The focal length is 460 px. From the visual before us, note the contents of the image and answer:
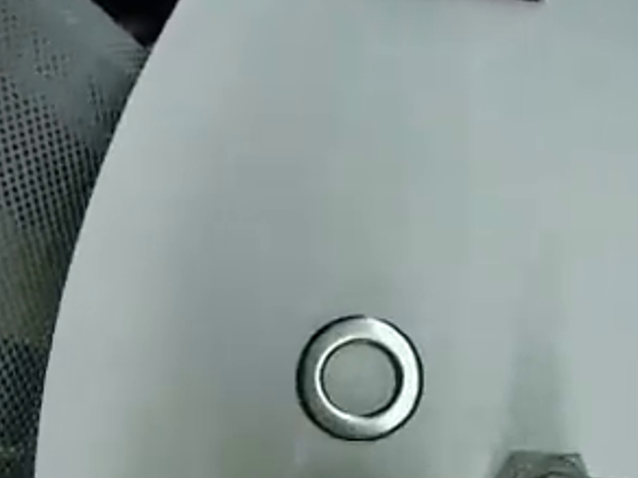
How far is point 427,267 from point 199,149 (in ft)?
0.295

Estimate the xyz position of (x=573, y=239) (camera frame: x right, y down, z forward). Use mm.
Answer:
(88, -3, 143)

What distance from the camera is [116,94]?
189 millimetres

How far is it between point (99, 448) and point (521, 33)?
0.238 m

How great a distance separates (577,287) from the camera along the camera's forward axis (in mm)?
136

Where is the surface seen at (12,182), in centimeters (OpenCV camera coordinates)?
(-12.0, -2.9, 15.3)

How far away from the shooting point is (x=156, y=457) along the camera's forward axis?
4.73 inches

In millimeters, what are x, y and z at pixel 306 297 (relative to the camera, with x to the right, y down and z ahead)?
(-4, 18, 138)

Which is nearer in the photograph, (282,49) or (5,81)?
(5,81)

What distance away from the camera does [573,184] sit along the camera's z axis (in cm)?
15.2

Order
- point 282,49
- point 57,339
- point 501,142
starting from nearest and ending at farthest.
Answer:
point 57,339
point 501,142
point 282,49

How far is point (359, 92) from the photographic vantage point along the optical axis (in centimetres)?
17.0

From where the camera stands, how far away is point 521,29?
0.615 feet

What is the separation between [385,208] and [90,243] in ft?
0.336

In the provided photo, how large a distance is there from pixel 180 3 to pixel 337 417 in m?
0.203

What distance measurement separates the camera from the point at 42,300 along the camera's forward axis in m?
0.167

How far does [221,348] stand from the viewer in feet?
0.436

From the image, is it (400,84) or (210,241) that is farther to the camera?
(400,84)

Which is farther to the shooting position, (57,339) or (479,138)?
(479,138)

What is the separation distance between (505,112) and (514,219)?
0.156 ft

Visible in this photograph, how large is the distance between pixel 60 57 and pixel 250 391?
156mm

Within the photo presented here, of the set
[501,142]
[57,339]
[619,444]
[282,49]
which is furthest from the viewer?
[282,49]

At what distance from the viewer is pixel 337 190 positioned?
0.153 m
